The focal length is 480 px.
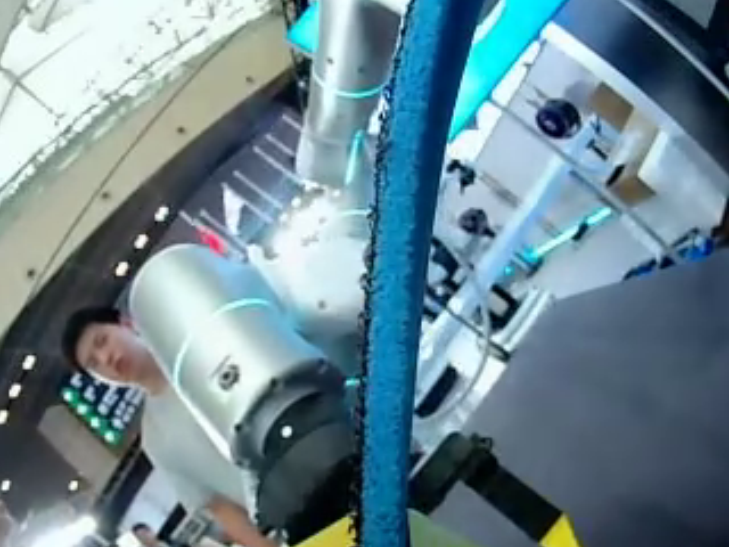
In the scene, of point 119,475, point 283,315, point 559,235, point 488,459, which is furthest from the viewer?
point 119,475

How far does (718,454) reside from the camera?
28.3 centimetres

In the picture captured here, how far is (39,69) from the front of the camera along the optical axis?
4.459 metres

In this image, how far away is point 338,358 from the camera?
388 mm

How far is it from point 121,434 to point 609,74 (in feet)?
23.559

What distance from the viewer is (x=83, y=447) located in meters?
6.033

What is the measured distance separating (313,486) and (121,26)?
634.0cm

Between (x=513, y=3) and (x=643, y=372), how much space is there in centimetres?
129.5

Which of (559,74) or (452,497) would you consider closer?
(452,497)

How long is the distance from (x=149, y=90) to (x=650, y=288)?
6716mm

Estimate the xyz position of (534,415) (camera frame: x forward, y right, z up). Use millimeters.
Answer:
(686, 261, -216)

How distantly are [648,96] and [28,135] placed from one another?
650.4 centimetres

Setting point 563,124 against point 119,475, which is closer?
point 563,124

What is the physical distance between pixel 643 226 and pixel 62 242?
6.386 metres

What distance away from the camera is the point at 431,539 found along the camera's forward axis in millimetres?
96

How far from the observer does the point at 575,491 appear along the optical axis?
441 mm

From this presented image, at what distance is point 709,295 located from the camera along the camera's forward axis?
1.446 feet

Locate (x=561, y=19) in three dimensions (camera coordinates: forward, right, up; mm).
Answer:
(1561, 732, 999)

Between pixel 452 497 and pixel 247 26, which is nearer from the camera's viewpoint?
pixel 452 497

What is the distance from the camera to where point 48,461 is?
228.01 inches

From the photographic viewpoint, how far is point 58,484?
18.791 ft

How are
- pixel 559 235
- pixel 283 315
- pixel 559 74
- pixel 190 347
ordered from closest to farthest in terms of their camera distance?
pixel 190 347, pixel 283 315, pixel 559 74, pixel 559 235

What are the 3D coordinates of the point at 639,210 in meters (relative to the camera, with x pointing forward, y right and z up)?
(1.953, 1.250, 0.319)
